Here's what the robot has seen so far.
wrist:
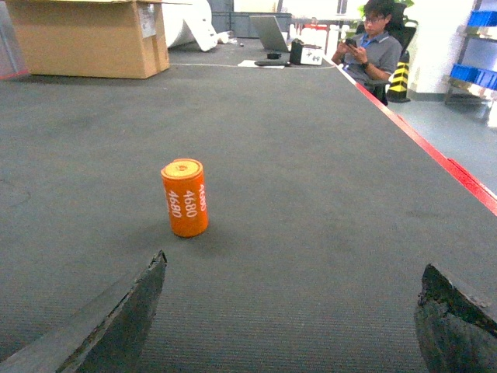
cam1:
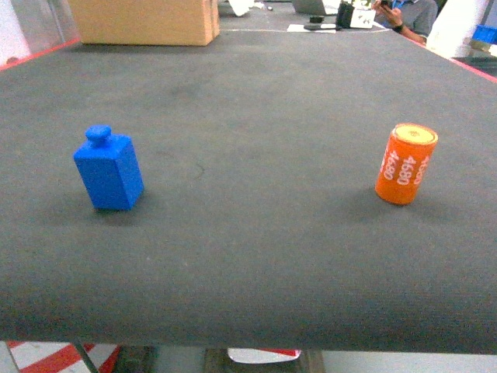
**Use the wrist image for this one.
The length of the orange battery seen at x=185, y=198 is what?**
9.2 cm

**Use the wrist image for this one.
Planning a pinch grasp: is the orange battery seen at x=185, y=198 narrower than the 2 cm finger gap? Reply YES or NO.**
NO

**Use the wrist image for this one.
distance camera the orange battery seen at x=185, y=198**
34.1 cm

